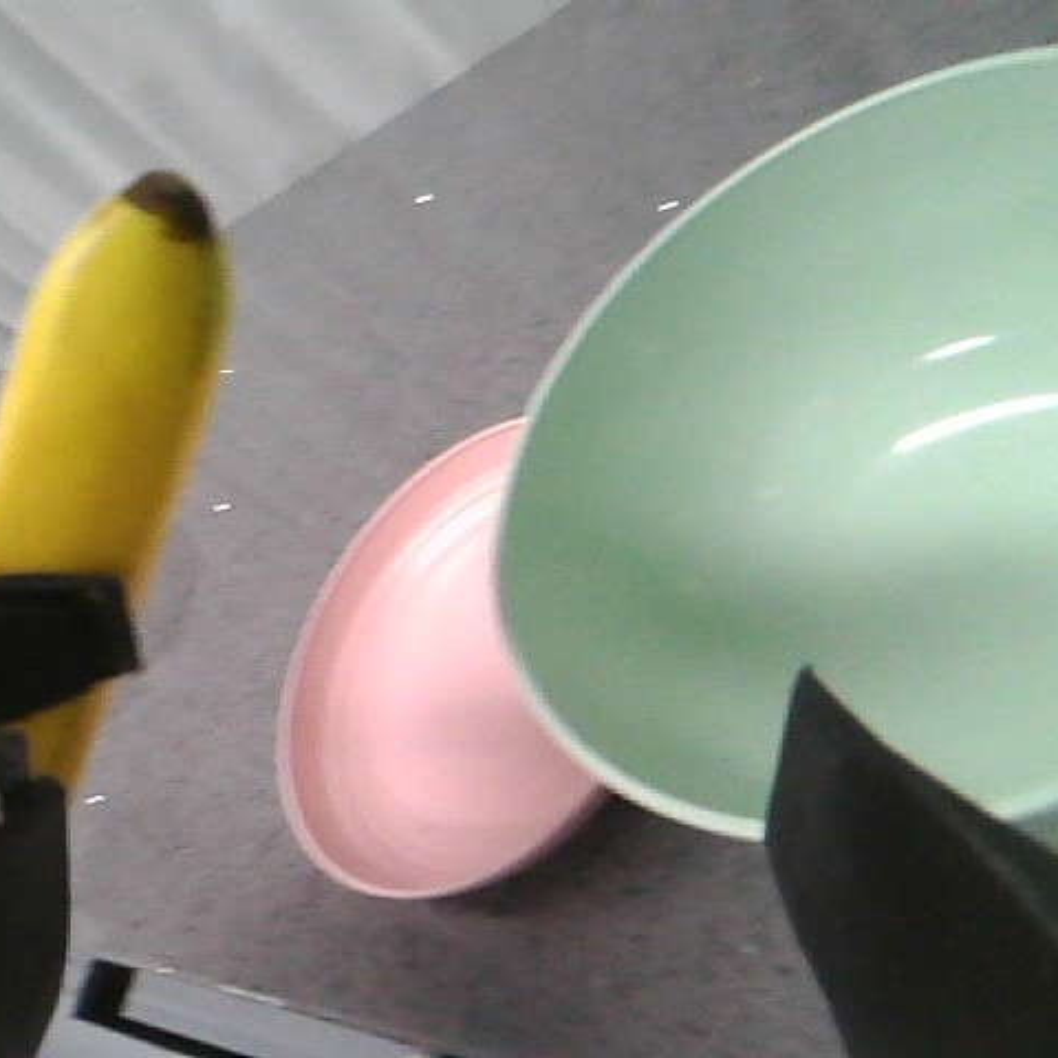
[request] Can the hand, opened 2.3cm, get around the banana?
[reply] no
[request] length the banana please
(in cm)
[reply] approx. 7.1cm
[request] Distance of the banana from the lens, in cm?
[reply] approx. 18.3cm
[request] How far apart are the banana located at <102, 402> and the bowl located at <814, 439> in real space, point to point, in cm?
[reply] approx. 22.8cm
